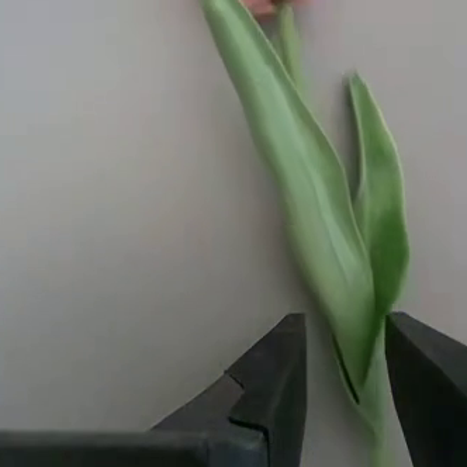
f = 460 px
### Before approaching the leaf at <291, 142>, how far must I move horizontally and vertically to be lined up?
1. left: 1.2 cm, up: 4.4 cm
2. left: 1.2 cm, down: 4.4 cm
1.

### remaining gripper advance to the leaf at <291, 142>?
1.2 cm.

